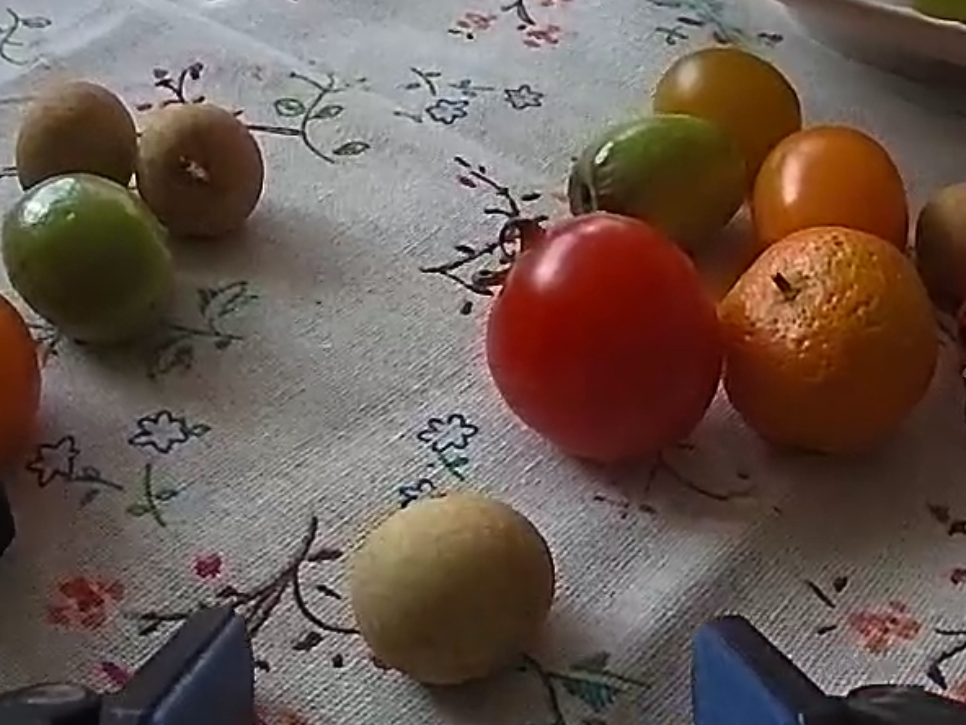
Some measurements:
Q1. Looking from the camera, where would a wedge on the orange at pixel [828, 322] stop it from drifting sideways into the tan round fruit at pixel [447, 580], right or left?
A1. left

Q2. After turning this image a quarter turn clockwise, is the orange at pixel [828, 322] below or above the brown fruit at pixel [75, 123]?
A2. below

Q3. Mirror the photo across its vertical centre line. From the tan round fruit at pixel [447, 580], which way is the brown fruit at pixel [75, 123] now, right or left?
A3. right

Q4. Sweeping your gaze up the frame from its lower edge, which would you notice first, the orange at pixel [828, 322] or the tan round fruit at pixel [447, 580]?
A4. the tan round fruit

